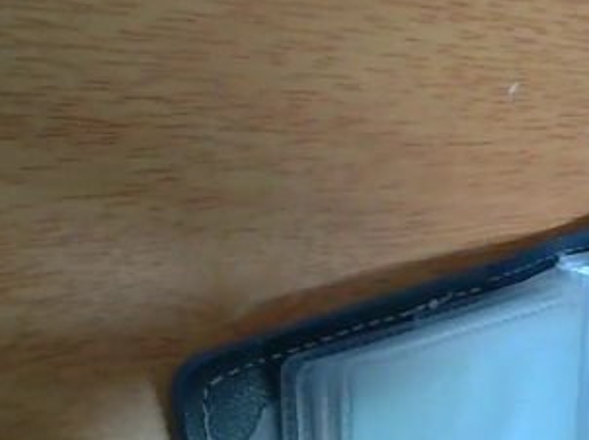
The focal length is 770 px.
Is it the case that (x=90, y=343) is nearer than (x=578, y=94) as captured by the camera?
Yes

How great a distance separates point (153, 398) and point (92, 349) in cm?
1.2

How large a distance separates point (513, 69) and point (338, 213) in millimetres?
43

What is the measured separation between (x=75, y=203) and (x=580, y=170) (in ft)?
0.316

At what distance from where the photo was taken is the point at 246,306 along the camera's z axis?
113mm

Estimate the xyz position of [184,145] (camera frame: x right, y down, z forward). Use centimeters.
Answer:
(-1.4, -1.0, 10.4)

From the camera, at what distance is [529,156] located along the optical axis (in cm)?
13.8

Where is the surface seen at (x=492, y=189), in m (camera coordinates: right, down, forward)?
(0.036, -0.005, 0.134)

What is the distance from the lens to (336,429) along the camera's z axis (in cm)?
11.2

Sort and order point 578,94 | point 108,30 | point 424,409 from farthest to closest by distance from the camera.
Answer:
1. point 578,94
2. point 424,409
3. point 108,30

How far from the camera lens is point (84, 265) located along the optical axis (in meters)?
0.100

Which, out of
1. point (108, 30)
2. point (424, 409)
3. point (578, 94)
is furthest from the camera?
point (578, 94)

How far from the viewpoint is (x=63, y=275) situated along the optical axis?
0.098m

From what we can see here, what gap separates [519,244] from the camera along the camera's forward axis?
0.463 feet

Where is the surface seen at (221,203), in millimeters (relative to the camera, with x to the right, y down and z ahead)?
(-10, -2, 108)

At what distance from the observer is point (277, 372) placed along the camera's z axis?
0.112 metres

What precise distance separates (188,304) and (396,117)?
44 millimetres

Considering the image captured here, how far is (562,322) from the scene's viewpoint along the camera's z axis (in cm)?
13.2

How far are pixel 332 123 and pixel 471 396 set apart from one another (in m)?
0.050

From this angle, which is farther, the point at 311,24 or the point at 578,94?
the point at 578,94

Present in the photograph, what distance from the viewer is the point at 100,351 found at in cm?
10.2

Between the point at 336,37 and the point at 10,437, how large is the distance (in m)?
0.070

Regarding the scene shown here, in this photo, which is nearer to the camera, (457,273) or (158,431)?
(158,431)
